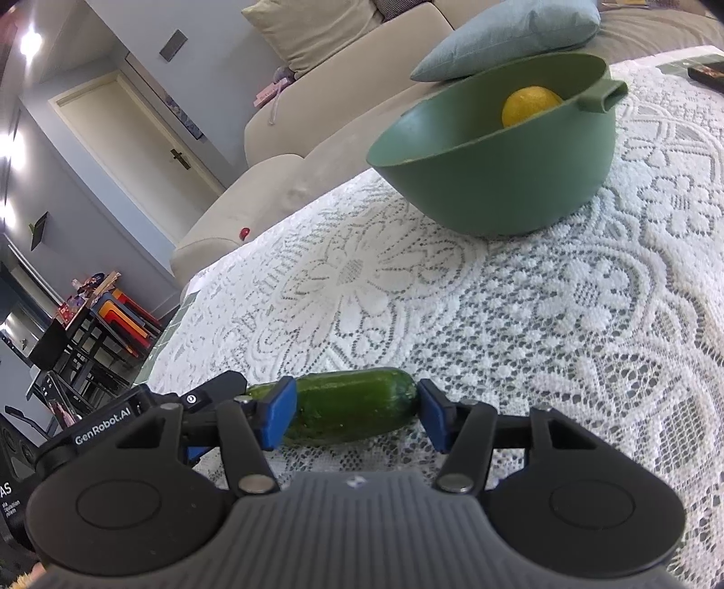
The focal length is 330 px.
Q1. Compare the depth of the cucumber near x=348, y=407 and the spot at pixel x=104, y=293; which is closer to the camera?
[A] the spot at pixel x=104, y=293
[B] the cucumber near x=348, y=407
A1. B

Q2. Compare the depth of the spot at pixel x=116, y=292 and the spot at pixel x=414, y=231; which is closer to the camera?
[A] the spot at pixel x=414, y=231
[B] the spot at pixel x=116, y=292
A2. A

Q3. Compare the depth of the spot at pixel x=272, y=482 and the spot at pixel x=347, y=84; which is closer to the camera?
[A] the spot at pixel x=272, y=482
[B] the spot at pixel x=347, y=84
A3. A

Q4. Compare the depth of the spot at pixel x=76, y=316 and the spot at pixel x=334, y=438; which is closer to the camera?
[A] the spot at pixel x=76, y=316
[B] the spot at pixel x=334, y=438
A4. B

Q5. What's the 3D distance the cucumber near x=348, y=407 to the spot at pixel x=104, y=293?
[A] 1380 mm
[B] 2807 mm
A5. B

